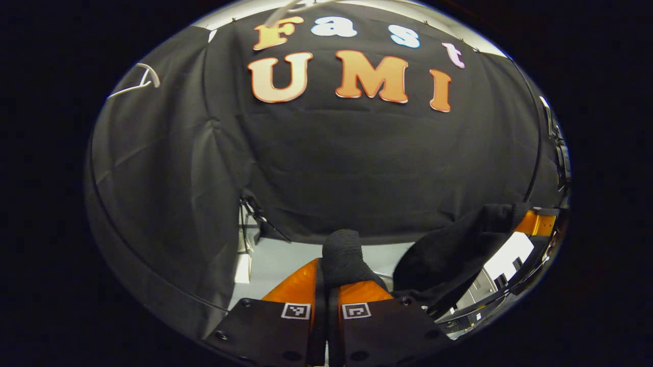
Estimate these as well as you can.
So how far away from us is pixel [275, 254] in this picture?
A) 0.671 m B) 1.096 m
B)

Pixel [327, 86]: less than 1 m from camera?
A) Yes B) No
A)

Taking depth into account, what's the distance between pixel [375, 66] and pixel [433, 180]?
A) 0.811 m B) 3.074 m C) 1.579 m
A)

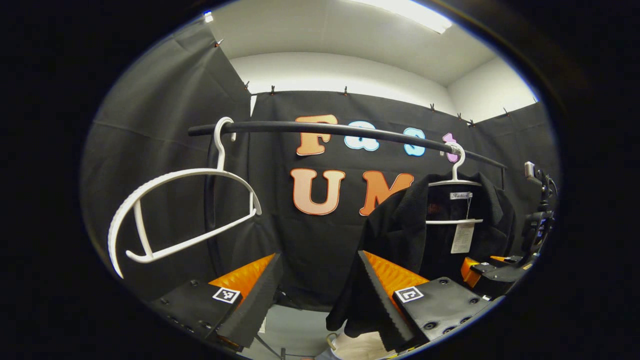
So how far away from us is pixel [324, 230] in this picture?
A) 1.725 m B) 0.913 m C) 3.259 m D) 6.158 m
B)

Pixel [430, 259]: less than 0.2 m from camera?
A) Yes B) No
B)

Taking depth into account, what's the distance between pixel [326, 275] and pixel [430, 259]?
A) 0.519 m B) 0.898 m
B)

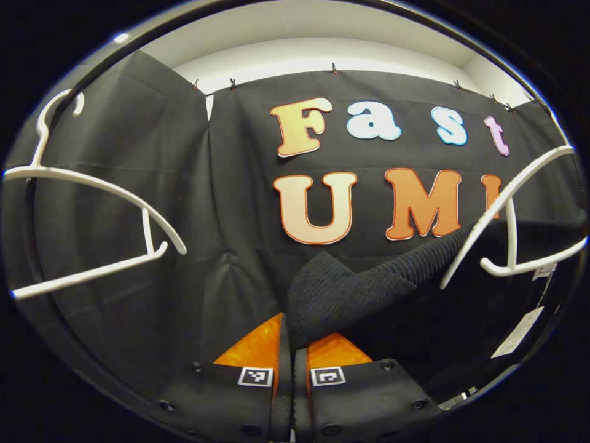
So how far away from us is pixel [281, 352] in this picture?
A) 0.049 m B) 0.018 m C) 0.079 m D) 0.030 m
C)

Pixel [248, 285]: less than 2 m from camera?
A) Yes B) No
A)

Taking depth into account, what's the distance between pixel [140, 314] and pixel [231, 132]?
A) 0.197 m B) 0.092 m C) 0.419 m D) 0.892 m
D)

